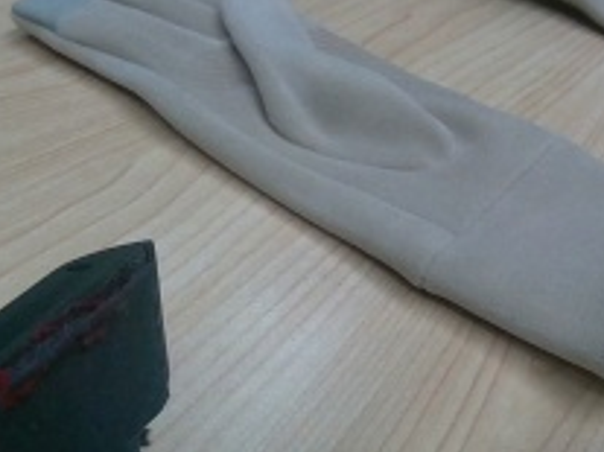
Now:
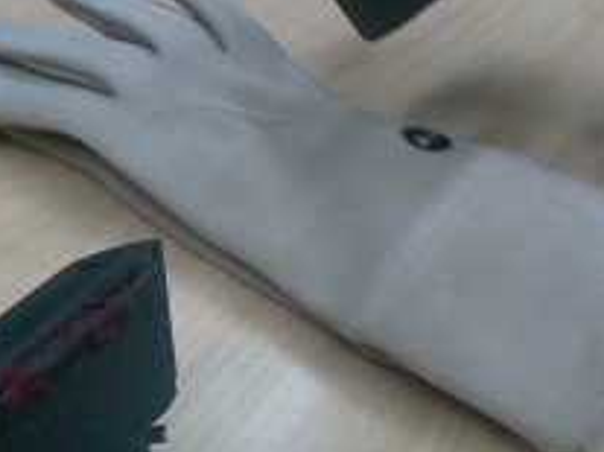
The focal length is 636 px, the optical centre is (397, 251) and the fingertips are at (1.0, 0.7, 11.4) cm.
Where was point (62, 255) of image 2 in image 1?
[107, 171]
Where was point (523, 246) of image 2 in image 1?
[563, 221]
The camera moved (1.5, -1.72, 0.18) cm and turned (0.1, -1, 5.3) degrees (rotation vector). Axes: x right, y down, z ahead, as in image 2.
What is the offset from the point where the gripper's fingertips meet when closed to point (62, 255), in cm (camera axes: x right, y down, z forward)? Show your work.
In image 1: (107, 171)
Lens distortion: small
Corrected for the turn = (107, 171) rotated by (-0.1, 1, -5.3) degrees = (114, 199)
Parallax in y = 199 − 255 = -56 px
Pixels from centre = 199 − 251 = -52 px
Depth = (focal length × move down − pixels from centre × move ahead) ÷ parallax = (636 × (-1.72) − (-52) × 0.18) ÷ (-56) = (-1093.92 − (-9.36)) ÷ (-56) = -1084.56 ÷ (-56) = 19.4 cm
Right of the camera = (x − centre x) × depth ÷ focal length = (62 − 397) × 19.4 ÷ 636 = -10.2 cm
Down from the camera = (y − centre y) × depth ÷ focal length = (255 − 251) × 19.4 ÷ 636 = 0.1 cm
From the fingertips = (right, down, depth) − fingertips = (-10.2, 0.1, 19.4) − (1.0, 0.7, 11.4) = (-11.2, -0.6, 8.0) cm
Between the fingers? no
